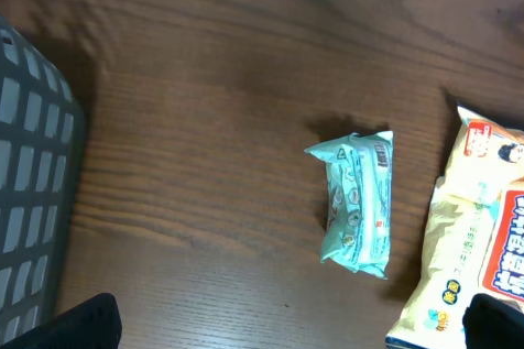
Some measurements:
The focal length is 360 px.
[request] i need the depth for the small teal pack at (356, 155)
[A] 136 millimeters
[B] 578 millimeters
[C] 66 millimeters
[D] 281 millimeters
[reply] D
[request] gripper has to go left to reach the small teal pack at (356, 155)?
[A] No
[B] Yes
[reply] A
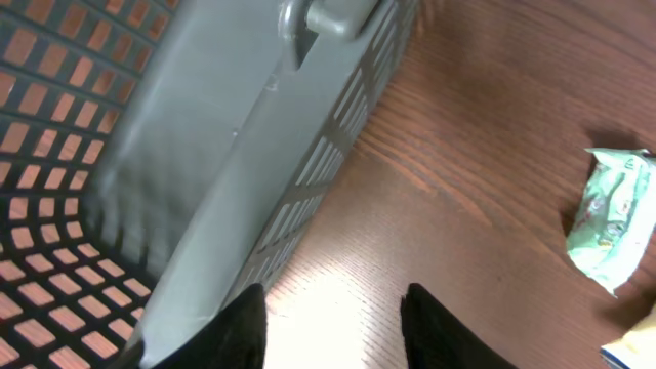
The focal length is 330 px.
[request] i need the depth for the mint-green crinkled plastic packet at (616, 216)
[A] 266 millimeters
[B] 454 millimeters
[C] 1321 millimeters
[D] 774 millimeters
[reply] A
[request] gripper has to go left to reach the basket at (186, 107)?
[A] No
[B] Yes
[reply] B
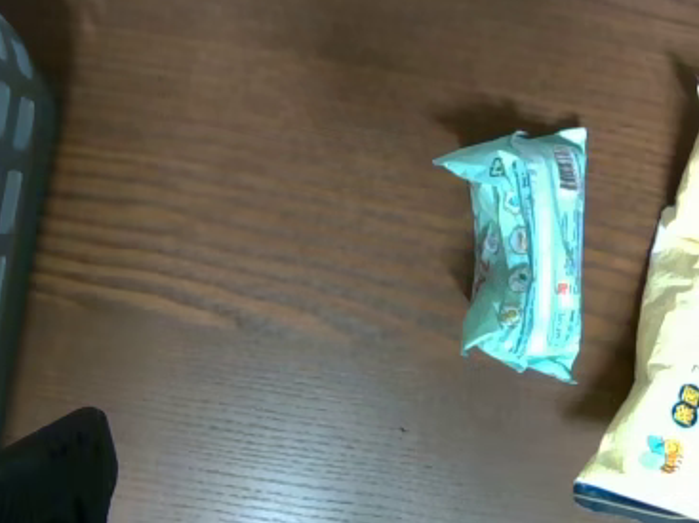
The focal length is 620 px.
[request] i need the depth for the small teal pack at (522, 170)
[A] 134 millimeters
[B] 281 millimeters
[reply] B
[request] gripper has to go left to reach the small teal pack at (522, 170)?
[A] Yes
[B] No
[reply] B
